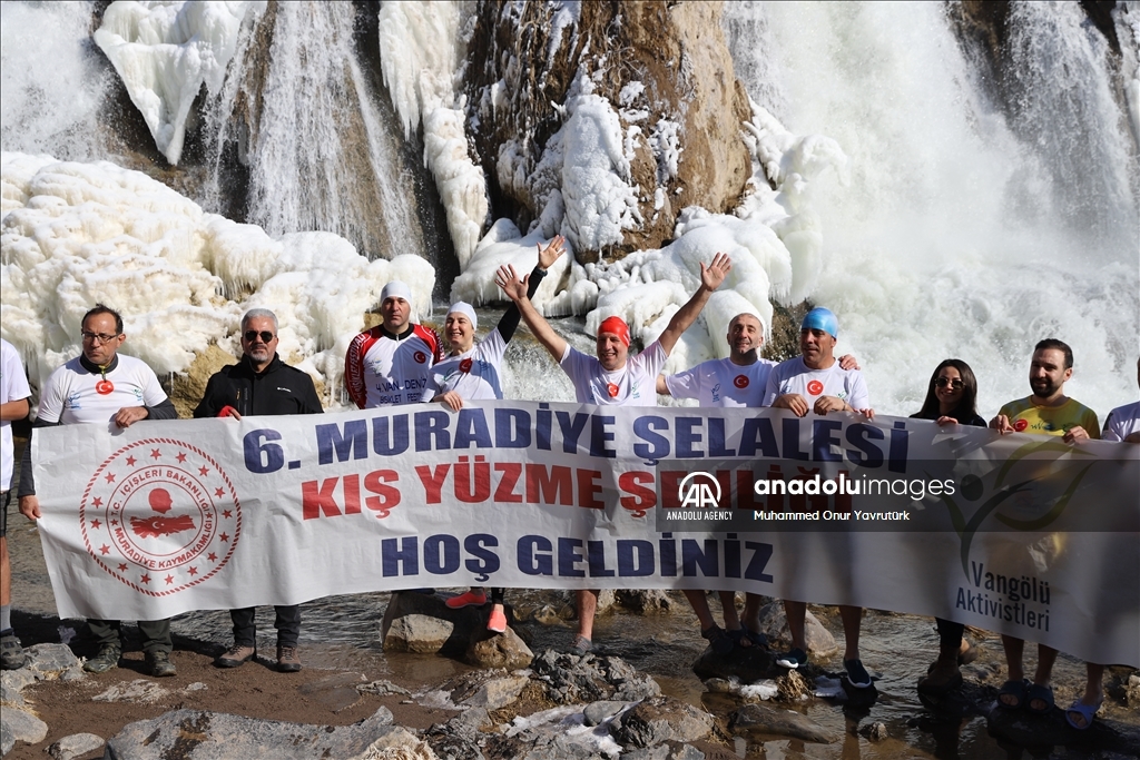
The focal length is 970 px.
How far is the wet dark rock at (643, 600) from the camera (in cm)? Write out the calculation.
Opposite edges: (616, 601), (671, 601)
Physical size ≈ 35.6 cm
Apparent size = 671 - 616 = 55 px
Distance from the camera = focal length × physical size / apparent size = 970 × 35.6 / 55 = 627.9 cm
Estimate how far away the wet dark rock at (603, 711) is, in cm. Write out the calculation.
Opposite edges: (587, 725), (628, 702)
Physical size ≈ 21.8 cm
Apparent size = √((628 - 587)² + (725 - 702)²) = 47 px
Distance from the camera = focal length × physical size / apparent size = 970 × 21.8 / 47 = 449.9 cm
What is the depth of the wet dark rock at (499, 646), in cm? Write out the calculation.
Opposite edges: (467, 649), (533, 656)
Physical size ≈ 36.1 cm
Apparent size = √((533 - 467)² + (656 - 649)²) = 66 px
Distance from the camera = focal length × physical size / apparent size = 970 × 36.1 / 66 = 530.6 cm
